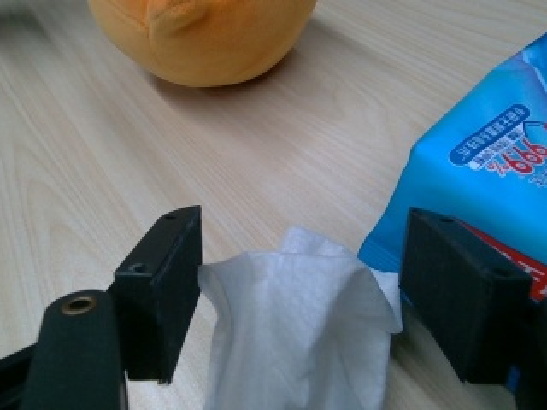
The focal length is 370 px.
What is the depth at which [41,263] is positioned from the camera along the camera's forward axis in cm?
18.2

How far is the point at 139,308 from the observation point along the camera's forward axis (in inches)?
2.67

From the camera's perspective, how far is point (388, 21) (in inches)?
10.60

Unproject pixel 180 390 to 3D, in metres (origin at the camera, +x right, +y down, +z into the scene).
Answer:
(-0.036, 0.071, 0.140)

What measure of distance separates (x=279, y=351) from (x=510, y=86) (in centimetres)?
12.2

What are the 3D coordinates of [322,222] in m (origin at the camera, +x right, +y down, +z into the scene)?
(0.023, 0.009, 0.177)

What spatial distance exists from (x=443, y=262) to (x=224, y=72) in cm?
17.6

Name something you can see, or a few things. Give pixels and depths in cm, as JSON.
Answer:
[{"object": "blue plastic wipes pack", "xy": [535, 146], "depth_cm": 11.2}, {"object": "white wipe", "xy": [298, 325], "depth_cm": 8.5}]

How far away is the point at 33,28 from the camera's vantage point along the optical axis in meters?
0.34

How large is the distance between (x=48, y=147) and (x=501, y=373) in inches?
10.15

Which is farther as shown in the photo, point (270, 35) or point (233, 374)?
point (270, 35)

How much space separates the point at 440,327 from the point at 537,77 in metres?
0.11

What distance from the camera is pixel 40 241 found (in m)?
0.19

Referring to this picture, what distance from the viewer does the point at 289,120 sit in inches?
8.68

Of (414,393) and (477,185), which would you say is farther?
(414,393)

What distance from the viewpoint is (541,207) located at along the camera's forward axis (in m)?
0.10

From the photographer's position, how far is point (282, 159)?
0.20 m

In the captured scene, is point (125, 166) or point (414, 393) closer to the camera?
point (414, 393)
